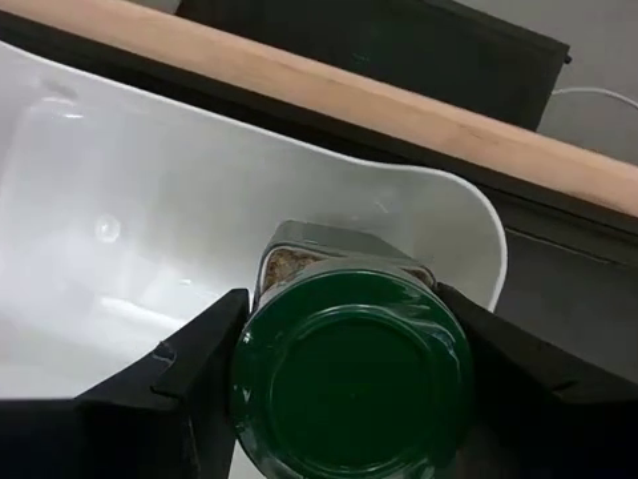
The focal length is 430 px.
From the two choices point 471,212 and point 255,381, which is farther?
point 471,212

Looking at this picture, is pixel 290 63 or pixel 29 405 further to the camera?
pixel 290 63

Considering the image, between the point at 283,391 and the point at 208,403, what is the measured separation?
1.4 cm

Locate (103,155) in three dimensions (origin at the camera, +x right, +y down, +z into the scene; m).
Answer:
(-0.093, -0.036, 0.183)

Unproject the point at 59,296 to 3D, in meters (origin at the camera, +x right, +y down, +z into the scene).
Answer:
(-0.117, 0.025, 0.190)

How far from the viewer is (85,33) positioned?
0.18 m

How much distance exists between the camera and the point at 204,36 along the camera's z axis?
18.2cm

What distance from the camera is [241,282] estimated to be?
0.622ft

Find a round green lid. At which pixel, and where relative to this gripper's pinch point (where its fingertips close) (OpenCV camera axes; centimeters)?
(352,370), offset (-0.1, 0.5, -3.4)

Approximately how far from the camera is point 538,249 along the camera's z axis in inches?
7.81

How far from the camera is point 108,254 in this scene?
0.620 feet

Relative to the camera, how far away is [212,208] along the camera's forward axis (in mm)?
185

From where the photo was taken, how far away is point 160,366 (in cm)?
6.6

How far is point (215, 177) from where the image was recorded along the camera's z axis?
0.589 ft

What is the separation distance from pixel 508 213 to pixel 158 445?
16.5 cm

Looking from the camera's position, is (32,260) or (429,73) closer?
(32,260)

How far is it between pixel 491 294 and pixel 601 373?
0.155 feet

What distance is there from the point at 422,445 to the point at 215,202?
0.13m
